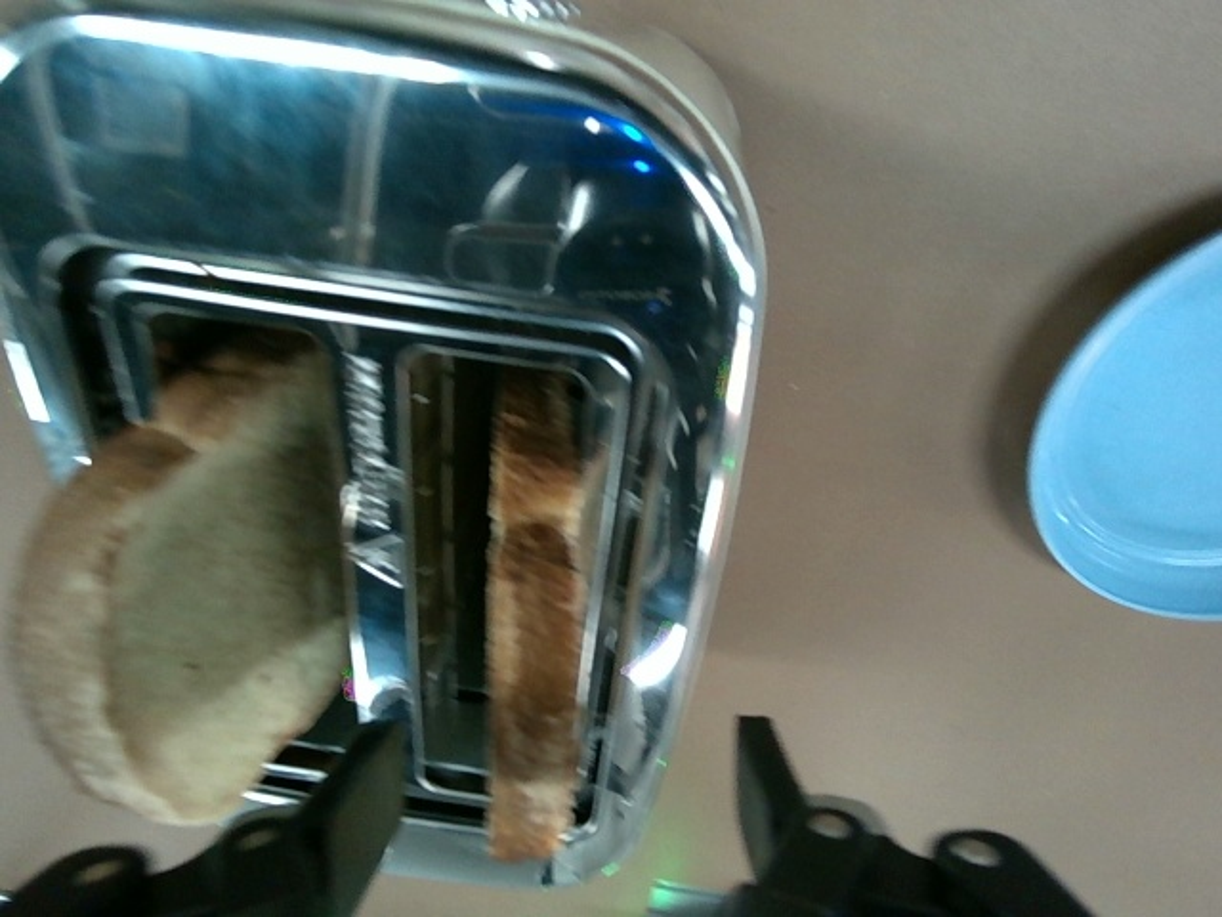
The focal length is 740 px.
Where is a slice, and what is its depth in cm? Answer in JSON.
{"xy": [180, 644], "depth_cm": 14.8}
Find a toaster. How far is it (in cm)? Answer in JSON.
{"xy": [455, 191], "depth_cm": 12.1}
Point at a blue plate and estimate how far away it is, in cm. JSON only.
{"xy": [1127, 447], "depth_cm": 32.6}
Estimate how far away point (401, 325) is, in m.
0.14
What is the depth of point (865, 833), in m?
0.11
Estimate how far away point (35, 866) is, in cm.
63.7
